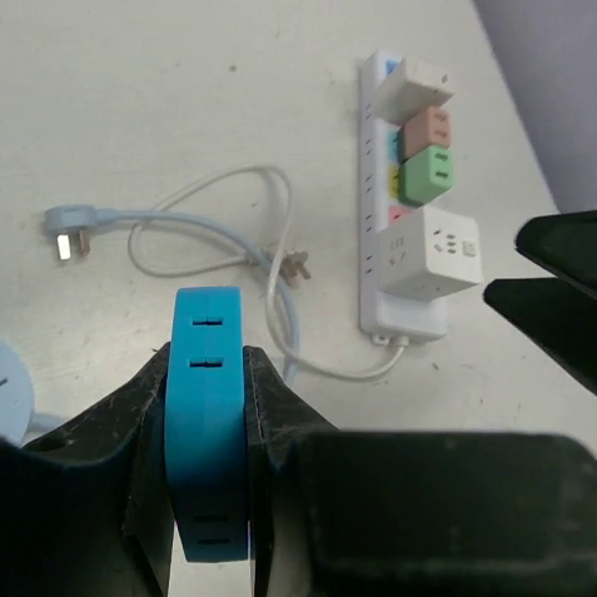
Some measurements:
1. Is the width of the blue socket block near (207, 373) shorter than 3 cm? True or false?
True
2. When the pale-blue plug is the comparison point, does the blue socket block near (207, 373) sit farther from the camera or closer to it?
Closer
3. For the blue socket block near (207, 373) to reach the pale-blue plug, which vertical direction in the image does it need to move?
Up
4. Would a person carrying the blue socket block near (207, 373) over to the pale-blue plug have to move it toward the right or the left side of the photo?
Left
